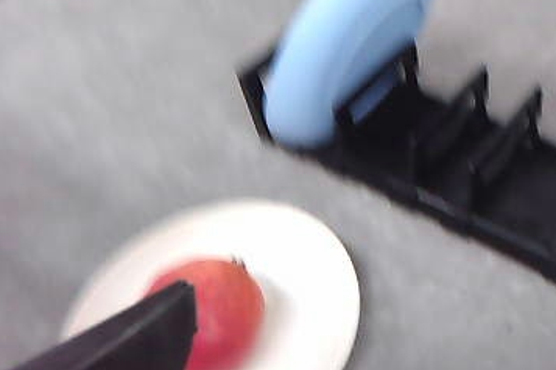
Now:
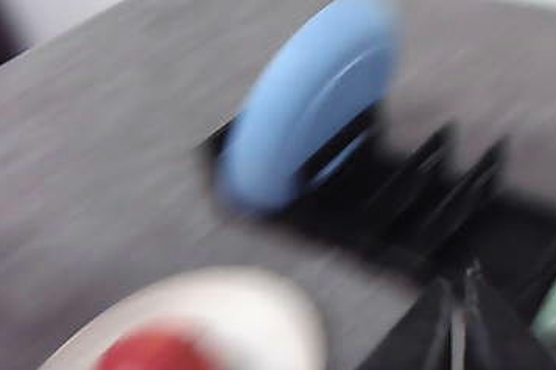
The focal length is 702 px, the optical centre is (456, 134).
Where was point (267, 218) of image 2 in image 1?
[304, 154]
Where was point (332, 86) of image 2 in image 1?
[375, 26]
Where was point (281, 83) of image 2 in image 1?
[325, 22]
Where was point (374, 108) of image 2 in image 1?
[410, 47]
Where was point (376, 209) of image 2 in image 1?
[414, 152]
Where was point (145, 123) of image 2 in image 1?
[179, 47]
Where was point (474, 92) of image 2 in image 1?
[512, 32]
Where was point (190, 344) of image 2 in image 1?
[232, 279]
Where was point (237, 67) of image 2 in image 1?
out of view
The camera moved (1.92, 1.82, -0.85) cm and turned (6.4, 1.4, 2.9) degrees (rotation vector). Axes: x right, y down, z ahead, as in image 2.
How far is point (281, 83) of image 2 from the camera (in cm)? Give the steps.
Match in image 1: (325, 22)
Lens distortion: small
Without the rotation = (325, 22) rotated by (-6.4, -1.4, -2.9) degrees = (305, 108)
Parallax in y = 108 − 83 = 25 px
Pixels from centre = 108 − 134 = -26 px
Depth = (focal length × move down − pixels from centre × move ahead) / parallax = (702 × 1.82 − (-26) × (-0.85)) / 25 = (1277.64 − 22.1) / 25 = 1255.54 / 25 = 50.2 cm
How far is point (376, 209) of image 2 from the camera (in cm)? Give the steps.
Match in image 1: (414, 152)
Lens distortion: small
Without the rotation = (414, 152) rotated by (-6.4, -1.4, -2.9) degrees = (399, 234)
Parallax in y = 234 − 209 = 25 px
Pixels from centre = 234 − 134 = 100 px
Depth = (focal length × move down − pixels from centre × move ahead) / parallax = (702 × 1.82 − 100 × (-0.85)) / 25 = (1277.64 − (-85)) / 25 = 1362.64 / 25 = 54.5 cm
